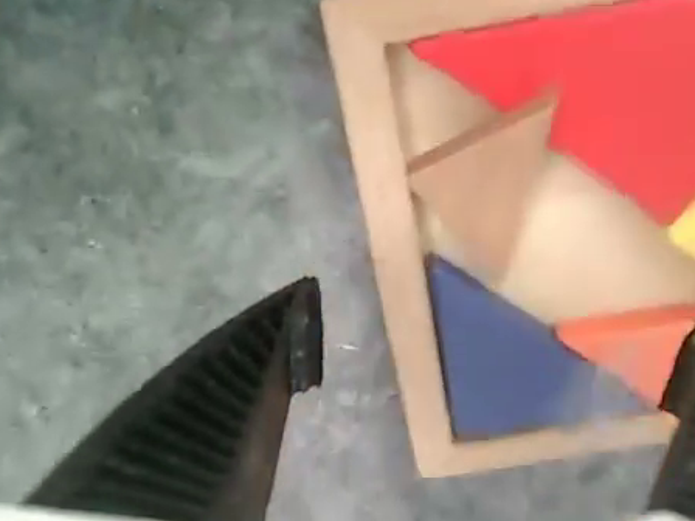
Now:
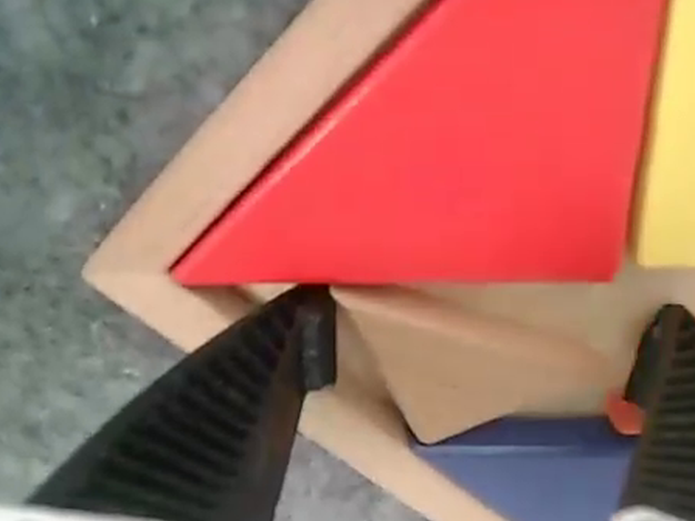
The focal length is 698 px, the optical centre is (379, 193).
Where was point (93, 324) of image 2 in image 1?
[81, 192]
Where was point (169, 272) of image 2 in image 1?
moved
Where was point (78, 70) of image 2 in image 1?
[161, 6]
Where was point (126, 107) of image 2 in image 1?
[183, 44]
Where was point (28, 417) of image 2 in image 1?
out of view
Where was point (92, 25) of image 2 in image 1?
out of view
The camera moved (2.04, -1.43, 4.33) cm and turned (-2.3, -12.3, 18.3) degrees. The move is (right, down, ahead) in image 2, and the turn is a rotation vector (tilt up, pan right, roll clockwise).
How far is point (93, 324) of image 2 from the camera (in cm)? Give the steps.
Same point in image 1: (81, 192)
Lens distortion: small
Corrected for the turn = (81, 192) rotated by (2.3, 12.3, -18.3) degrees = (253, 230)
Disparity in x = 253 - 93 = 160 px
Pixels from centre = 253 - 379 = -126 px
Depth = (focal length * move right - pixels from centre * move ahead) / disparity = (698 * 2.04 - (-126) * 4.33) / 160 = (1423.92 - (-545.58)) / 160 = 1969.5 / 160 = 12.3 cm
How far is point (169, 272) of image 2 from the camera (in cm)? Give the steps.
Same point in image 1: it moved, so can't triangulate
Depth by eye: about 10.8 cm
